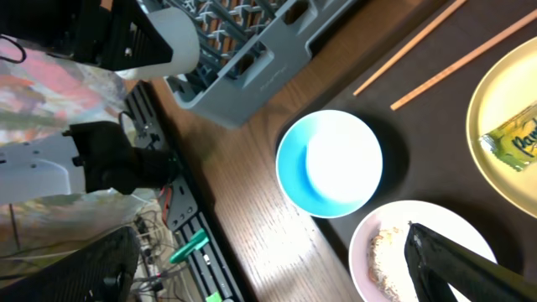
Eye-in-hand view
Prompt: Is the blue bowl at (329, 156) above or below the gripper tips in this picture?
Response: above

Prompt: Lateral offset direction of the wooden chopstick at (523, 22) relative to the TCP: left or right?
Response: right

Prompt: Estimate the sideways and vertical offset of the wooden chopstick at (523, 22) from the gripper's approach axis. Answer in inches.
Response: right by 10.0 and up by 2.9

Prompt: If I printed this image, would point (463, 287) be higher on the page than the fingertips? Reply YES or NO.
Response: NO

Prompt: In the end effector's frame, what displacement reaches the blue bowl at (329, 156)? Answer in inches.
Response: right by 3.1, down by 3.1 and forward by 9.3

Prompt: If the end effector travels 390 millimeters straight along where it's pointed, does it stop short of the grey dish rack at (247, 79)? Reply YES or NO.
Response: NO

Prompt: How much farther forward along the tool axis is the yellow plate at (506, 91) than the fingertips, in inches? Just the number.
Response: 7.8

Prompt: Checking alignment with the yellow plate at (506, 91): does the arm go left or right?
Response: right

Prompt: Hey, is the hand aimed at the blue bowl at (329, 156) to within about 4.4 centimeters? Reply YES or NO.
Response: NO

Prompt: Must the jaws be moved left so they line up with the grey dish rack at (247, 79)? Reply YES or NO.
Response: YES

